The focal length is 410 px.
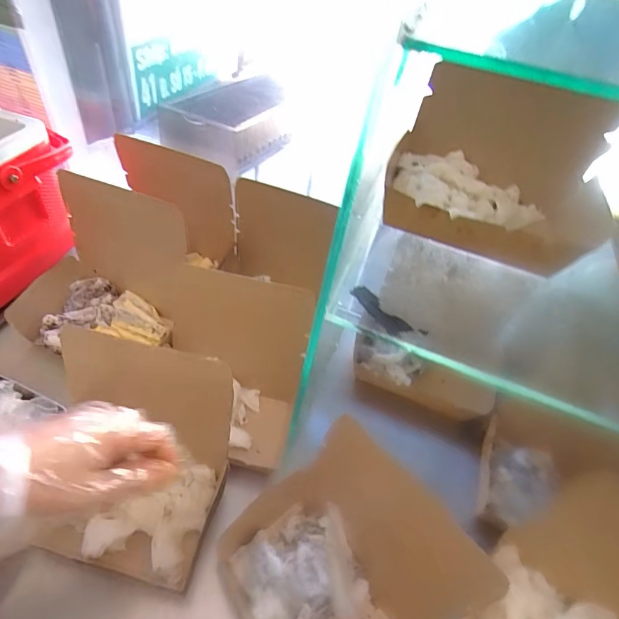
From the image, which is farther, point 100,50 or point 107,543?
point 100,50

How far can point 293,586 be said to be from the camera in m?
0.418

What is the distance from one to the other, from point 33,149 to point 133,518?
0.479 meters

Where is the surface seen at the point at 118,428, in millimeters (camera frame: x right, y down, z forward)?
(-146, 90, 313)

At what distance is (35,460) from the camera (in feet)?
0.907

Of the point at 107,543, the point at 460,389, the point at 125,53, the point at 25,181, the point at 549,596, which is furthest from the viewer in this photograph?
the point at 125,53

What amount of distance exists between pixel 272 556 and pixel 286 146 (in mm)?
1526

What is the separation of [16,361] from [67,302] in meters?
0.108

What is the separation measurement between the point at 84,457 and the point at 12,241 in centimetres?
42.7

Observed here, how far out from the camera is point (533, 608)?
452 millimetres

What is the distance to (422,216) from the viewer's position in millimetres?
391

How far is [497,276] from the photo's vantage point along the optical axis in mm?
399

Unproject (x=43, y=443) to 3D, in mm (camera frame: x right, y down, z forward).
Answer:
(-187, 93, 283)

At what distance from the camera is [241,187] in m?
0.569

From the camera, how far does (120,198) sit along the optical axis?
0.513 metres

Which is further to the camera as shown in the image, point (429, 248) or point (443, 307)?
point (429, 248)

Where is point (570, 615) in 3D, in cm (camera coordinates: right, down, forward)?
(26.1, 30.6, 45.2)

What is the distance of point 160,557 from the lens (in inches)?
16.62

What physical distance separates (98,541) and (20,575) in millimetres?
124

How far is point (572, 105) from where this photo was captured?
15.45 inches

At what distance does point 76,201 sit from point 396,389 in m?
0.520

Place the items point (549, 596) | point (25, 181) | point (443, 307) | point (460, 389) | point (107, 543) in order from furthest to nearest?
point (460, 389), point (25, 181), point (549, 596), point (107, 543), point (443, 307)

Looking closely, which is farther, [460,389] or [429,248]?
[460,389]
